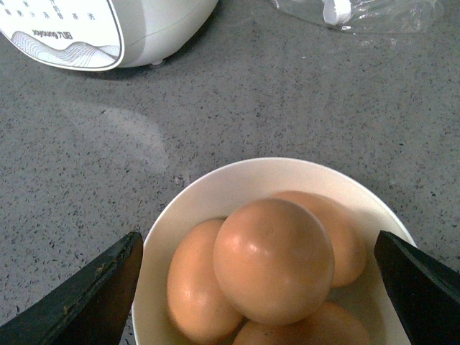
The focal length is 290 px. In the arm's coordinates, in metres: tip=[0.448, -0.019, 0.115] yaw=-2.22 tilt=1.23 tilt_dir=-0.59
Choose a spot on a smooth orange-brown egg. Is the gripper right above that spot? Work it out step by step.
Smooth orange-brown egg: at (338, 219)
Spot straight below the gripper: (253, 240)
Error right in the picture ≈ 0.038 m
Error up in the picture ≈ 0.021 m
Picture right, in the arm's axes = (cos(yaw), sin(yaw)) = (cos(-2.22), sin(-2.22)) = (-0.605, -0.797)
Picture up, in the arm's axes = (-sin(yaw), cos(yaw)) = (0.797, -0.605)
Move = error right × picture right + error up × picture up = 0.038 × (-0.605, -0.797) + 0.021 × (0.797, -0.605) = (-0.006, -0.043) m
New position = tip + move = (0.448, -0.019) + (-0.006, -0.043) = (0.442, -0.062) m
Distance to move = √((-0.006)² + (-0.043)²) = 0.043 m
Lined up (within 0.02 m)? 0.043 ≥ 0.02, so no
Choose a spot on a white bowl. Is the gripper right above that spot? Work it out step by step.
White bowl: at (240, 182)
Spot straight below the gripper: (253, 240)
Error right in the picture ≈ -0.007 m
Error up in the picture ≈ 0.046 m
Picture right, in the arm's axes = (cos(yaw), sin(yaw)) = (cos(-2.22), sin(-2.22)) = (-0.605, -0.797)
Picture up, in the arm's axes = (-sin(yaw), cos(yaw)) = (0.797, -0.605)
Move = error right × picture right + error up × picture up = -0.007 × (-0.605, -0.797) + 0.046 × (0.797, -0.605) = (0.041, -0.022) m
New position = tip + move = (0.448, -0.019) + (0.041, -0.022) = (0.489, -0.041) m
Distance to move = √(0.041² + (-0.022)²) = 0.047 m
Lined up (within 0.02 m)? 0.047 ≥ 0.02, so no
